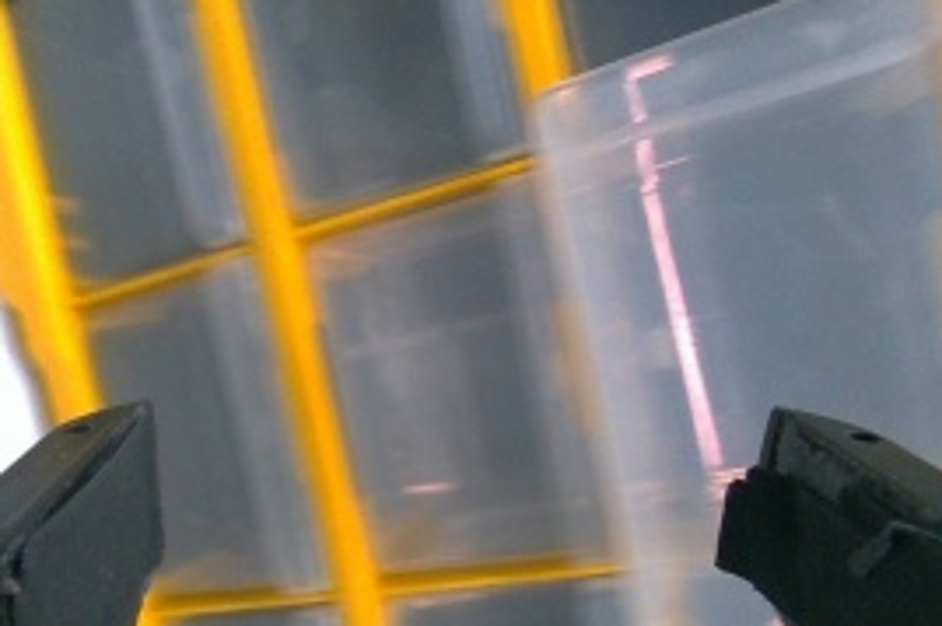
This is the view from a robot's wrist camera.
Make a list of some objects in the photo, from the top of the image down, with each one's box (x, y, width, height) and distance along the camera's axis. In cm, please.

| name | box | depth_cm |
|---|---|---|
| clear plastic container | [312, 182, 290, 388] | 23.8 |
| clear plastic container | [88, 262, 238, 329] | 27.0 |

